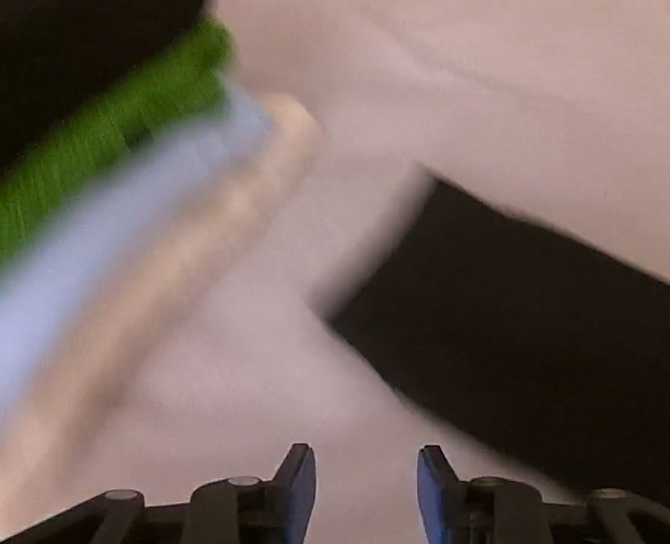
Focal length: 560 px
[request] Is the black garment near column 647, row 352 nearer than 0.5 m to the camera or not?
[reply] yes
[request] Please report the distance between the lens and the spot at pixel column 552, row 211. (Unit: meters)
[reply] 0.337 m
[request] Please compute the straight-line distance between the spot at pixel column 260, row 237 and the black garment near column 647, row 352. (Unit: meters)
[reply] 0.221 m
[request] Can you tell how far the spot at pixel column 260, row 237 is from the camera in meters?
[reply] 0.319 m
